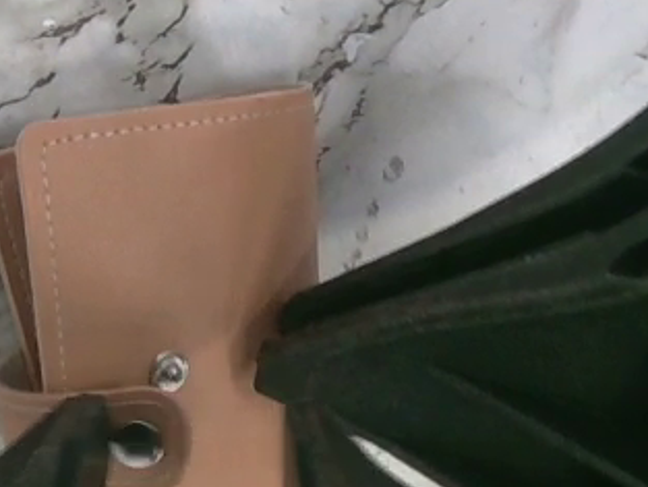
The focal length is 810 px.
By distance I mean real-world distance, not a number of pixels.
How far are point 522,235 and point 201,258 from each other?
62mm

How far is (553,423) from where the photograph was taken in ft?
0.484

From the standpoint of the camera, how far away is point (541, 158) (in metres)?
0.275

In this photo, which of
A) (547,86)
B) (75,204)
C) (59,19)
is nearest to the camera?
(75,204)

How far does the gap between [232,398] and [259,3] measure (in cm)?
9.0

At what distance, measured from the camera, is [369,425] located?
16.4cm

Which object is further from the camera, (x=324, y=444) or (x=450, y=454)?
(x=450, y=454)

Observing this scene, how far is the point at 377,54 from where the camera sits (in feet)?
0.716

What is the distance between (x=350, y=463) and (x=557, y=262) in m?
0.054

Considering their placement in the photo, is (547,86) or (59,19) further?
(547,86)

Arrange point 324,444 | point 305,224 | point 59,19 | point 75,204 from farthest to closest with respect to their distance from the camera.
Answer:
point 305,224 → point 59,19 → point 75,204 → point 324,444

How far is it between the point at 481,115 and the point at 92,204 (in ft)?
0.466

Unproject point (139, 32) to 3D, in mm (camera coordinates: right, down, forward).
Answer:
(-39, -45, 173)

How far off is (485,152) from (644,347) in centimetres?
12.4

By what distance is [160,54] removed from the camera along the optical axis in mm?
177

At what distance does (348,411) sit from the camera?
6.46 inches

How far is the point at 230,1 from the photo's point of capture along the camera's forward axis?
186 mm

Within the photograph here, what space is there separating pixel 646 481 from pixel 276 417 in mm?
80

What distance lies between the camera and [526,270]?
0.142m

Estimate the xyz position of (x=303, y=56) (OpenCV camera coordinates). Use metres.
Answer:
(-0.006, -0.045, 0.203)

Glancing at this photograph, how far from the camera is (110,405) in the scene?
15.2 cm

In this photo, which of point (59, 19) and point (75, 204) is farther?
point (59, 19)

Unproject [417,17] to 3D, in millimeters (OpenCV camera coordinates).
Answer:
(24, -59, 224)
